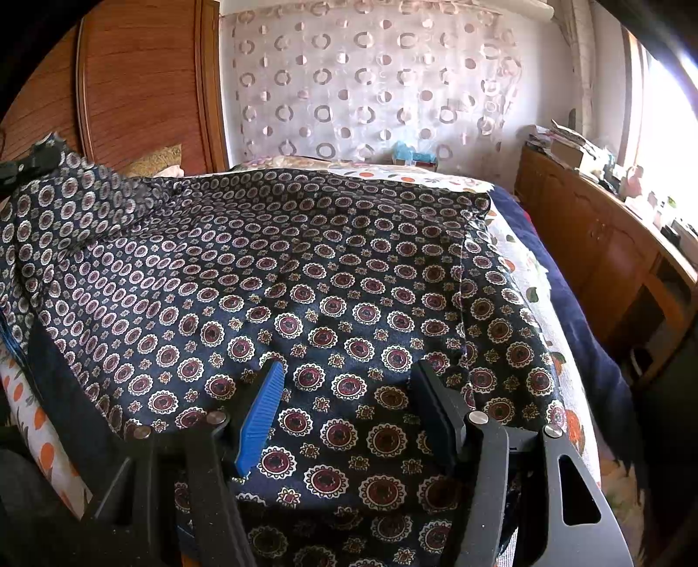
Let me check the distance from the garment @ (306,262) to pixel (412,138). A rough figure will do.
The real-world distance between the garment @ (306,262) and pixel (412,138) is approximately 2.0 metres.
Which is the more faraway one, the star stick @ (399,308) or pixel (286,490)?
I can't find the star stick in this picture.
